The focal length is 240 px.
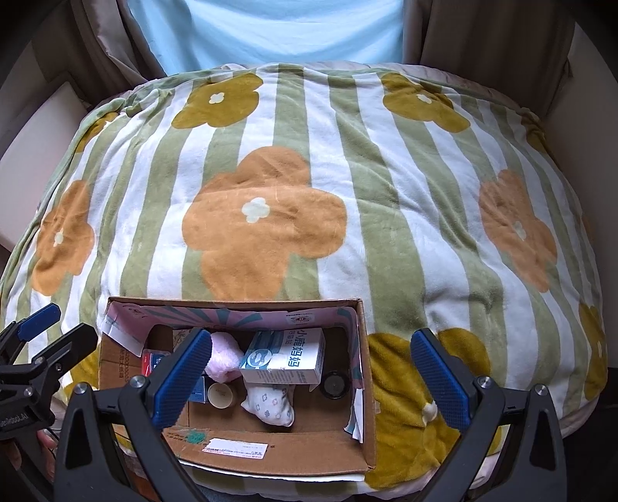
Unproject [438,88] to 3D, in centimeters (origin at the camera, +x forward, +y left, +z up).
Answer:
(46.4, -36.1, 49.0)

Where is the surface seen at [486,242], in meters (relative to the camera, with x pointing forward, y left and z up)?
(0.304, -0.283, 0.032)

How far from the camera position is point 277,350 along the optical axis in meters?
0.227

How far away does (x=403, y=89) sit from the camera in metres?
0.448

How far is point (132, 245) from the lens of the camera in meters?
0.327

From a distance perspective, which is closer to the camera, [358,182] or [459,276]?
[459,276]

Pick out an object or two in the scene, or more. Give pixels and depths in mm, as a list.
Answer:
- white patterned pouch (270, 404): 210 mm
- black round lid (334, 384): 228 mm

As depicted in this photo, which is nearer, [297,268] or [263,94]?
[297,268]

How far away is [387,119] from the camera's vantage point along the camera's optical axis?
1.353 ft

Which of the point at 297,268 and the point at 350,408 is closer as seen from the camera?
the point at 350,408

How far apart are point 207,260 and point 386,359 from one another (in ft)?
0.864

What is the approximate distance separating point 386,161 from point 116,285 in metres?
0.496

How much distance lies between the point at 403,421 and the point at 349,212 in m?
0.280

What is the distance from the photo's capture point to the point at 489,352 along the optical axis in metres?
0.225

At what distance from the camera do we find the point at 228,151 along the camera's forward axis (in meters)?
0.383

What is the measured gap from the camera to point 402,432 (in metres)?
0.209

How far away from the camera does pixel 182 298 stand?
0.289 m

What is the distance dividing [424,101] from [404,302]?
0.501 metres
